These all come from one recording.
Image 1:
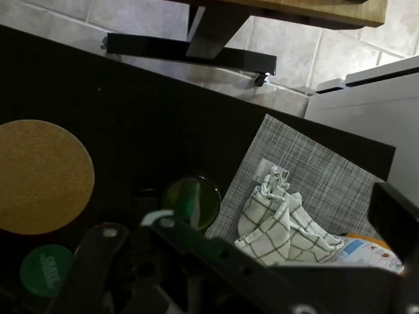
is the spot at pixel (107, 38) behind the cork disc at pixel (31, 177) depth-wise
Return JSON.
{"estimate": true}
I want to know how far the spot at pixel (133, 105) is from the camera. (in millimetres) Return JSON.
{"estimate_mm": 538}
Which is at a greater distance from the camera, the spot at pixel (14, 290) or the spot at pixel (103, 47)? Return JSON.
{"estimate": "spot at pixel (103, 47)"}
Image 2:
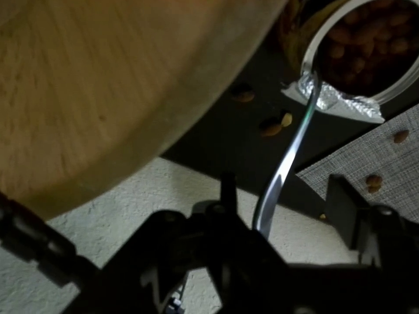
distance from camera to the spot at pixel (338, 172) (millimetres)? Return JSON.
{"estimate_mm": 375}
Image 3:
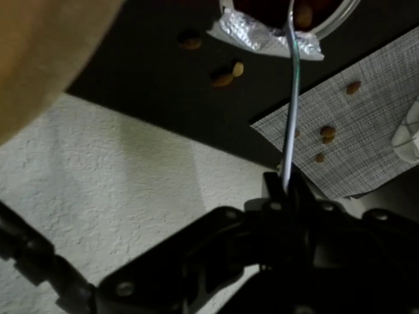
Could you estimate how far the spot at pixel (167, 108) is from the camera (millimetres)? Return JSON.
{"estimate_mm": 325}
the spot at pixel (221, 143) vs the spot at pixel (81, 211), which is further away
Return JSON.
{"estimate": "spot at pixel (221, 143)"}
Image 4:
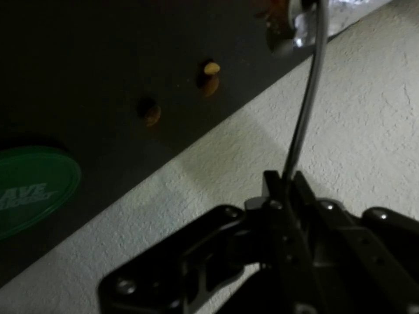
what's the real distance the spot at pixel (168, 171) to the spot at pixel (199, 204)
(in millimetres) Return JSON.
{"estimate_mm": 48}
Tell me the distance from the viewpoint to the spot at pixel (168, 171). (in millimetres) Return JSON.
{"estimate_mm": 324}
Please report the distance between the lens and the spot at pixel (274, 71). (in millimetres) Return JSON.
{"estimate_mm": 315}
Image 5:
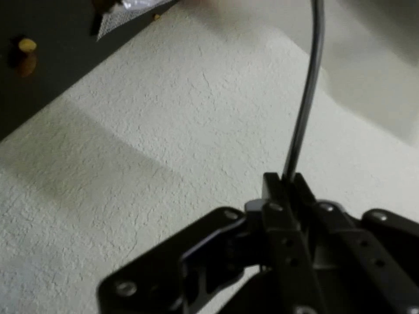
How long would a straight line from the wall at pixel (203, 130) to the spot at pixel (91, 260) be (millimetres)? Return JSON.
{"estimate_mm": 184}
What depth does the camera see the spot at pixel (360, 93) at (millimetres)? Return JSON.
{"estimate_mm": 526}
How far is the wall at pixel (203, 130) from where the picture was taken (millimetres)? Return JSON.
{"estimate_mm": 386}
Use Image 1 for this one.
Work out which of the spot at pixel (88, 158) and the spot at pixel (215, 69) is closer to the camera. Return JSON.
{"estimate": "spot at pixel (88, 158)"}
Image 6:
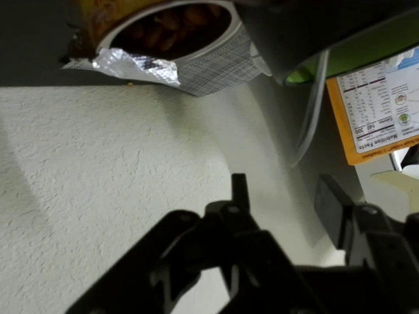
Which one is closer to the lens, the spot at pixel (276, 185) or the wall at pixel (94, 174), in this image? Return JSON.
{"estimate": "wall at pixel (94, 174)"}
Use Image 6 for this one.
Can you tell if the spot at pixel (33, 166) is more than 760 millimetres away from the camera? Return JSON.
{"estimate": false}
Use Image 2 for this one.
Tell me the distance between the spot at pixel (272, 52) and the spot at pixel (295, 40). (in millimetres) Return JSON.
{"estimate_mm": 56}
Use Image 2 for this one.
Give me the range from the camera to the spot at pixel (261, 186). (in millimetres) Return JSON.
{"estimate_mm": 381}
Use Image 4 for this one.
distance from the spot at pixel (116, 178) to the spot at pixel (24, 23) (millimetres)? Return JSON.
{"estimate_mm": 172}
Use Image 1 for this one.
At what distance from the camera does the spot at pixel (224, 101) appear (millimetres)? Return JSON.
{"estimate_mm": 564}
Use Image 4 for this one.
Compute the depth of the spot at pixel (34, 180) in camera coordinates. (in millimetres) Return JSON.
{"estimate_mm": 196}
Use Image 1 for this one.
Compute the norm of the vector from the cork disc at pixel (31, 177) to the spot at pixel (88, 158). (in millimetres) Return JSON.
{"estimate_mm": 88}
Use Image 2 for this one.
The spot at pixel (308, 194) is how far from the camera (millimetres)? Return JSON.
{"estimate_mm": 405}
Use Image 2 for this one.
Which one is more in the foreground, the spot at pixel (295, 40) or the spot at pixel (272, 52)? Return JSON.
{"estimate": "spot at pixel (295, 40)"}
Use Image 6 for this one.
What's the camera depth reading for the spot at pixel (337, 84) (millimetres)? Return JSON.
{"estimate_mm": 378}
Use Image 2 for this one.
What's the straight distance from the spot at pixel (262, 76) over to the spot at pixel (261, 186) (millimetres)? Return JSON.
{"estimate_mm": 155}
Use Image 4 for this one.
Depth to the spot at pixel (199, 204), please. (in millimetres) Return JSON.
{"estimate_mm": 311}
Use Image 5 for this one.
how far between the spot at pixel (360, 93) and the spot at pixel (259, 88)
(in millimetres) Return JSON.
{"estimate_mm": 199}
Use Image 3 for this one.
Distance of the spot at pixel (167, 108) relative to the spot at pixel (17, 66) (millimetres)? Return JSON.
{"estimate_mm": 246}
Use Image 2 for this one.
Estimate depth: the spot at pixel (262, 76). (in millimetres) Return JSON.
{"estimate_mm": 267}
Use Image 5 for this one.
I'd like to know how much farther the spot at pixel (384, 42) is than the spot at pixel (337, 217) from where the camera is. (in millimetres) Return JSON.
{"estimate_mm": 489}
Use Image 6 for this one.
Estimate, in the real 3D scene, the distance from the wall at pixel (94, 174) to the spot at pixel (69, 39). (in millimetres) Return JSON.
{"estimate_mm": 156}
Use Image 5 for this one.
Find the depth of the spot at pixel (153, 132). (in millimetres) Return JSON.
{"estimate_mm": 362}
